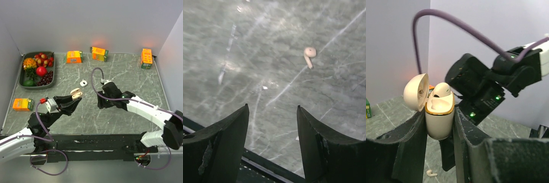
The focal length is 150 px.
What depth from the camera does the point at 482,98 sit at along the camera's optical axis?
282 millimetres

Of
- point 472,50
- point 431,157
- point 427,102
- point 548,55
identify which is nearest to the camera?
point 427,102

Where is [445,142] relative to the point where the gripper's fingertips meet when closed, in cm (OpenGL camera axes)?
(-0.8, -8.6, -15.8)

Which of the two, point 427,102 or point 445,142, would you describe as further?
point 445,142

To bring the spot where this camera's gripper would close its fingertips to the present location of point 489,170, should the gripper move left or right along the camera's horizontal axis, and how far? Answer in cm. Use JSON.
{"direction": "right", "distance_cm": 2.4}

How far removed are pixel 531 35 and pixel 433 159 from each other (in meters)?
0.620

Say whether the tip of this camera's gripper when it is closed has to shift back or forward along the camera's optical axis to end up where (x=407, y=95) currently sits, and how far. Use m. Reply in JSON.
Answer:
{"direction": "back", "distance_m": 0.042}

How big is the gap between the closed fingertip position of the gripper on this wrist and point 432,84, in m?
0.882

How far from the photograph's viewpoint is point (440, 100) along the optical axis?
0.404 feet

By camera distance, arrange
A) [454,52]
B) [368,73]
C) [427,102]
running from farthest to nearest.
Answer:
[454,52], [368,73], [427,102]

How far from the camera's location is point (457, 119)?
0.109 metres

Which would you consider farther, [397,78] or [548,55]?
[397,78]

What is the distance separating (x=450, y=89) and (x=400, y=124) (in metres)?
0.561

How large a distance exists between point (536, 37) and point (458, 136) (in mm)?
686

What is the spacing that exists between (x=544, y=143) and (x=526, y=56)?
25.7 centimetres

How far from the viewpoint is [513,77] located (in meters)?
0.258

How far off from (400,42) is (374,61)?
0.568 feet

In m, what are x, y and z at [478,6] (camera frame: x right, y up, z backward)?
(0.099, 0.408, -0.719)

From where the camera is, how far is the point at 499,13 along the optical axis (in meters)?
0.683

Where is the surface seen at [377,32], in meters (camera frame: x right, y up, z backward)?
(-0.366, 0.267, -0.654)

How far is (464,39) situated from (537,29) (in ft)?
1.111

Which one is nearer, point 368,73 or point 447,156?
point 447,156

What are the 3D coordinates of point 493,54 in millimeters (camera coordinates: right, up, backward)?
(175, 185, -749)

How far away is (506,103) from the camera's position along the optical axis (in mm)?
787

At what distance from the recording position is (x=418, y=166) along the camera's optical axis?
0.097m

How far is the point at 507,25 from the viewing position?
0.681 m

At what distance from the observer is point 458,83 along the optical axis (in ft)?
0.847
